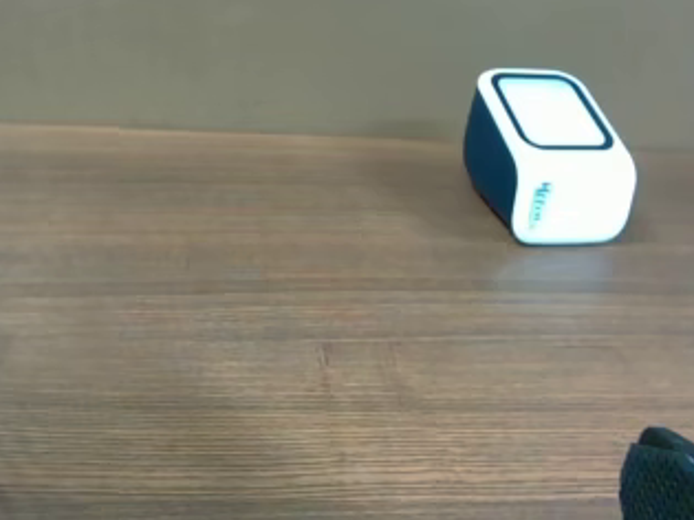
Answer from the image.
Which is further off, the spot at <527, 349> or the spot at <280, 58>? -> the spot at <280, 58>
Depth to the spot at <210, 479>, please. No need to be exact. -> 12 in
The spot at <60, 69> vs the spot at <221, 276>: is the first one nearer the camera? Reply YES or NO. -> NO
In three-dimensional space, how far apart are the spot at <393, 309> and the spot at <280, 58>? No need to be exact. -> 10 in
Tell me how far into the scene the spot at <324, 287> sits, measured from the camera. No need to be exact. -> 17 in
